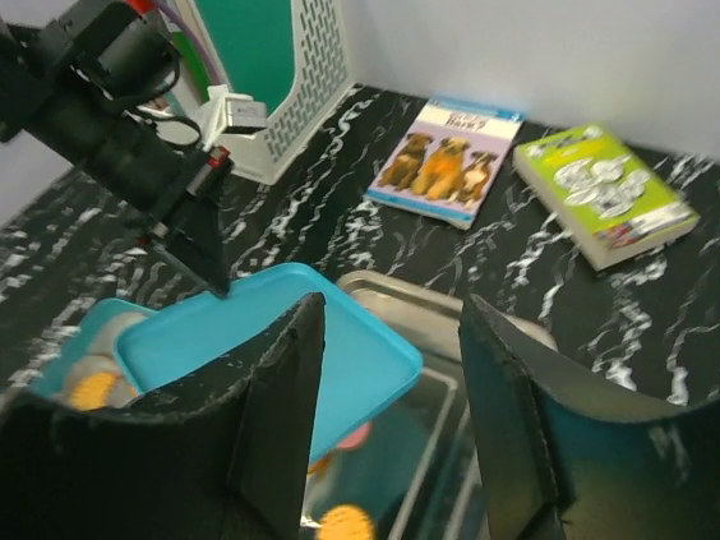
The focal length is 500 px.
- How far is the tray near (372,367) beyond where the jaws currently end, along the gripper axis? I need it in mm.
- about 95 millimeters
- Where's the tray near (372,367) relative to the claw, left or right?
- left
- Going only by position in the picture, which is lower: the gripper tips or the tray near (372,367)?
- the tray near (372,367)
